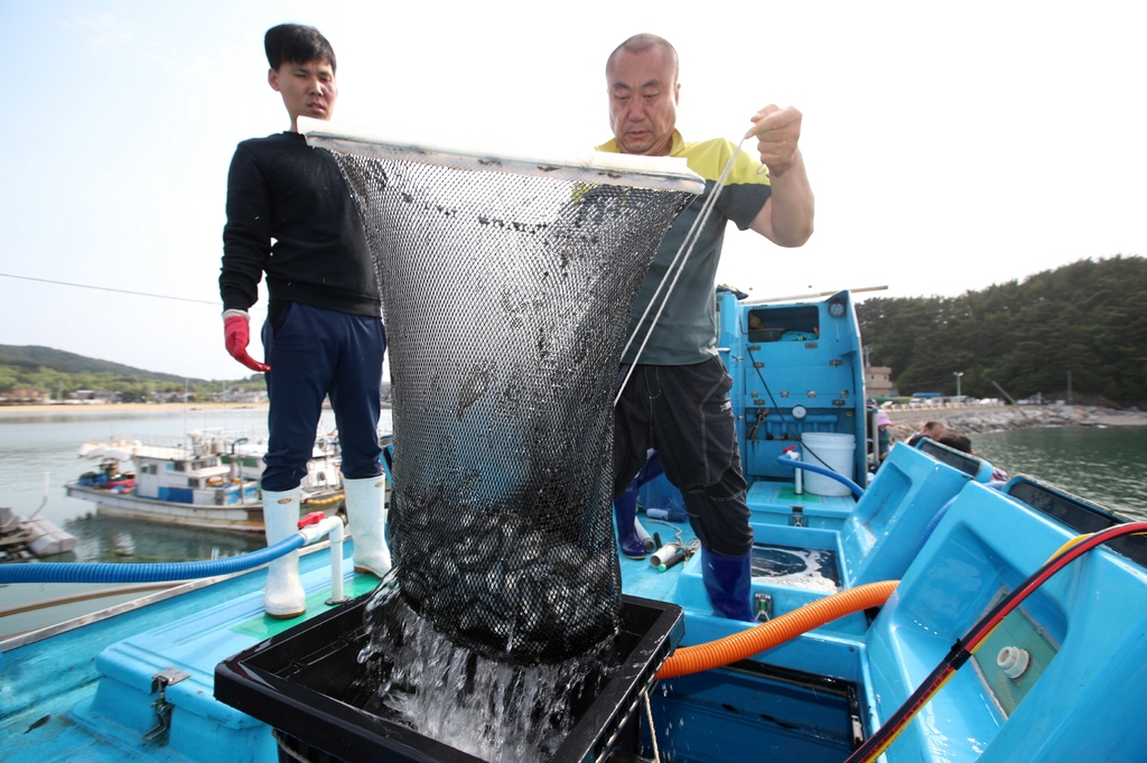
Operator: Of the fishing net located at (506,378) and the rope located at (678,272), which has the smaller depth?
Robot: The fishing net sits closer.
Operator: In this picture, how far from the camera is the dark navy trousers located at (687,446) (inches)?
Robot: 55.7 in from the camera.
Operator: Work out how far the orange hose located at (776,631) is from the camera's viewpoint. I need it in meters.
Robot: 1.265 m.
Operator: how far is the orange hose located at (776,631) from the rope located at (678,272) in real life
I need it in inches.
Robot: Close to 30.3 in.
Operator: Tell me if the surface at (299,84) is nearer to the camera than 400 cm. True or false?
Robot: True.
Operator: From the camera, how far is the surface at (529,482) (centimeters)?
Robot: Estimated at 101.6 cm.
